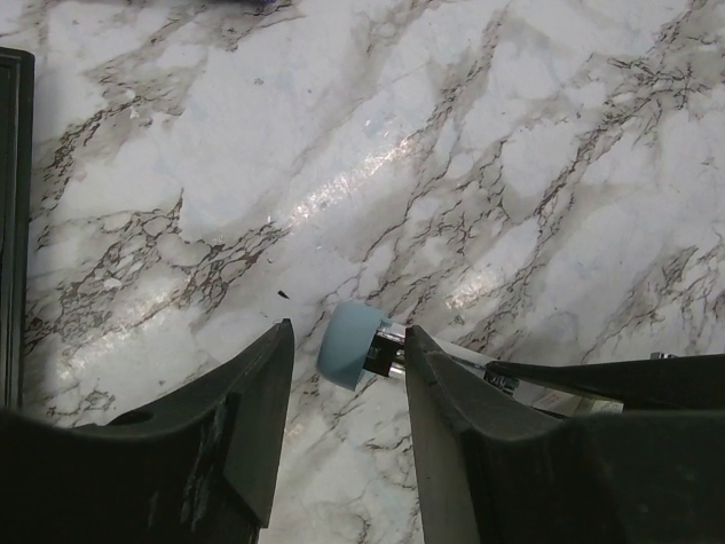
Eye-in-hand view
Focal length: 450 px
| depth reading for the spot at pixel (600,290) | 310 millimetres |
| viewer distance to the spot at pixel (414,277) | 270 millimetres |
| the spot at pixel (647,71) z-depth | 323 millimetres |
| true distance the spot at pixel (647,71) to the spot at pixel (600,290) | 164 millimetres |
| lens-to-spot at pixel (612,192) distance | 313 millimetres |
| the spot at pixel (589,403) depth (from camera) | 297 millimetres |
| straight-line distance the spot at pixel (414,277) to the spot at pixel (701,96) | 274 millimetres |
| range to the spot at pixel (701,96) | 338 millimetres |
